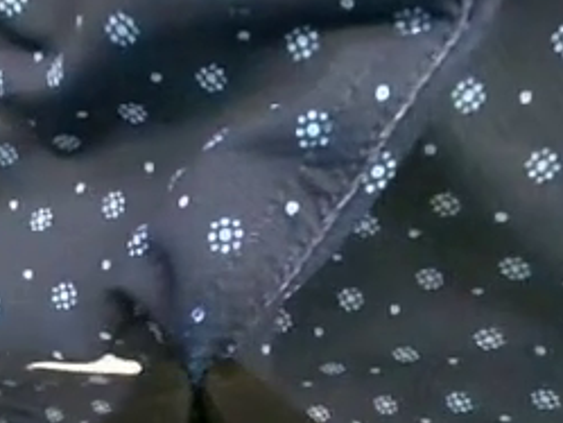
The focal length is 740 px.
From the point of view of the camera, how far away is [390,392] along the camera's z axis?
15.7 cm

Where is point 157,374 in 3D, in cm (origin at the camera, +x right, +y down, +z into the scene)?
(-1.6, 2.1, 9.3)

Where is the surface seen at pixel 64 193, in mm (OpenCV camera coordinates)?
(-41, -4, 136)

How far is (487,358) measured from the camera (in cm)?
14.9

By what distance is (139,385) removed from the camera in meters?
0.090

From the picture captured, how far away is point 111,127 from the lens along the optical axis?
13.3cm

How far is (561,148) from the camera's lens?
126 mm

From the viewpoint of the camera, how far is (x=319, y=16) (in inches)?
4.68

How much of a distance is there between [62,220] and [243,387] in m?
0.062

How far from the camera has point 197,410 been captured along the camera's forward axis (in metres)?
0.086

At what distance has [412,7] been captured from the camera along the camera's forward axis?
117mm

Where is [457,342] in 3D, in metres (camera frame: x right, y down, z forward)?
(0.033, 0.025, 0.149)

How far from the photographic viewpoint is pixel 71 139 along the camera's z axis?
0.135 meters

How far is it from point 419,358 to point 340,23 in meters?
0.069
